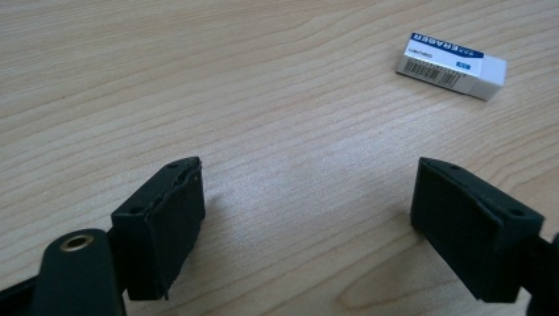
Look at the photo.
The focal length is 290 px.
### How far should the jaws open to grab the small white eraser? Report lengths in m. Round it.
0.02 meters

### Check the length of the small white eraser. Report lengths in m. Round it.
0.04 meters

